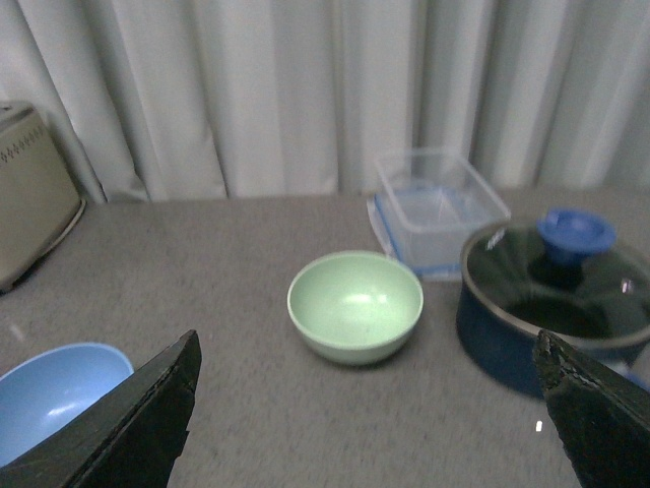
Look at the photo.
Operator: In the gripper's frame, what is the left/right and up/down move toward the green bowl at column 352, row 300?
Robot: 2.2 cm right, then 21.0 cm down
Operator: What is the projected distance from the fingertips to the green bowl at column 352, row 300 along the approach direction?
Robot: 29.2 cm
